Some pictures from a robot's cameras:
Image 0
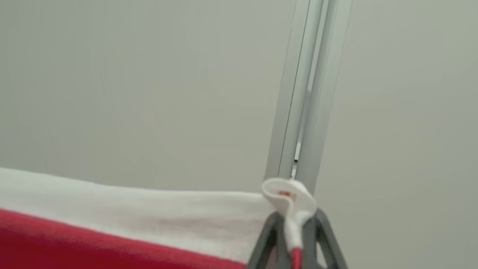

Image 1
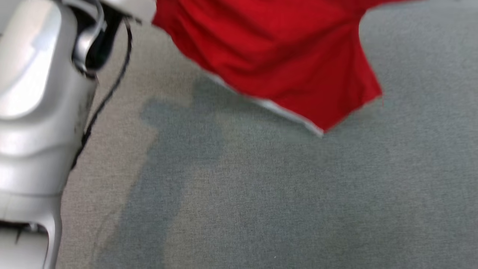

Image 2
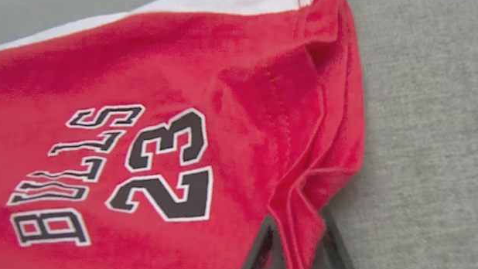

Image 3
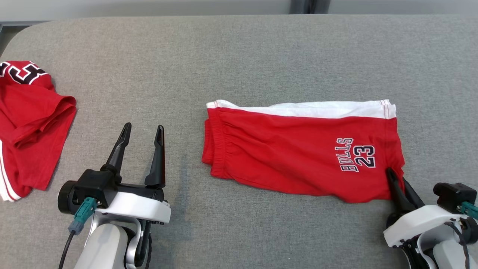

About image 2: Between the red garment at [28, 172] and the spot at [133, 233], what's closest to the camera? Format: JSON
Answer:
{"estimate": "spot at [133, 233]"}
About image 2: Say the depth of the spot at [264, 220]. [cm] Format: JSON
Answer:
{"estimate_cm": 8.7}
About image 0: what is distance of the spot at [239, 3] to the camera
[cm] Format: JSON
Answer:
{"estimate_cm": 57.6}
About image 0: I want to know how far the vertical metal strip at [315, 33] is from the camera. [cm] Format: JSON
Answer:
{"estimate_cm": 52.9}
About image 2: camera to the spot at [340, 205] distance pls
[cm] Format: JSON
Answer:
{"estimate_cm": 9.3}
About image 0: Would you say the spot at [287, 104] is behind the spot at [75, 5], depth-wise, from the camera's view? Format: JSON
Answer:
{"estimate": false}
